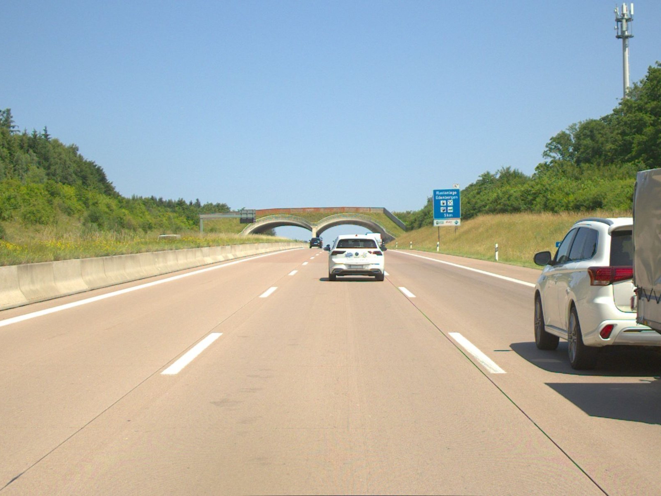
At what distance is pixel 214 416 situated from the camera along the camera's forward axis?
11.5 metres

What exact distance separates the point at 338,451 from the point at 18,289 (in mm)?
19263

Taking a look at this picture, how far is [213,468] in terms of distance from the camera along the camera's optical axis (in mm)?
9005

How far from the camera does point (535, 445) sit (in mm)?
10010

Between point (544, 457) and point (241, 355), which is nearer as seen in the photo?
point (544, 457)

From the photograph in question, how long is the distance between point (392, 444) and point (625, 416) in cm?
255

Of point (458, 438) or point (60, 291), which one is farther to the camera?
point (60, 291)

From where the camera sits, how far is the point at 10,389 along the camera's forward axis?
13.5 metres

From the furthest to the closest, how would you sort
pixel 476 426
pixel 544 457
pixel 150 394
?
pixel 150 394
pixel 476 426
pixel 544 457

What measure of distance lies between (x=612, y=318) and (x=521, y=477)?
5.42 m

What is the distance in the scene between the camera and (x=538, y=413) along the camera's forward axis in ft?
38.5

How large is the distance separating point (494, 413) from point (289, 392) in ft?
7.71

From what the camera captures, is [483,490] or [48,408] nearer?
[483,490]

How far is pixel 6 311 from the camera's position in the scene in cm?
2569

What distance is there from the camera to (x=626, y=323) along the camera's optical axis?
13465 mm

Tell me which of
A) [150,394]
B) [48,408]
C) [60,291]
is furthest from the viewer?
[60,291]

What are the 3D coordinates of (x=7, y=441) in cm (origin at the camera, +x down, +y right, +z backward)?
(136, -229, -1007)

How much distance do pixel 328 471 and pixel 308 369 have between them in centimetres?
640

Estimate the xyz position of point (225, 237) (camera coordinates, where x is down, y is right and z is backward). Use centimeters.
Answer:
(-59, -563, -7596)

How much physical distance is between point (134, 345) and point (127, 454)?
8978 mm

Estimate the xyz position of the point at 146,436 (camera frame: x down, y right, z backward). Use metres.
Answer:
(1.37, -1.34, -10.35)

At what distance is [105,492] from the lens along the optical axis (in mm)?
8229

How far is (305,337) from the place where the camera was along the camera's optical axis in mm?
19833
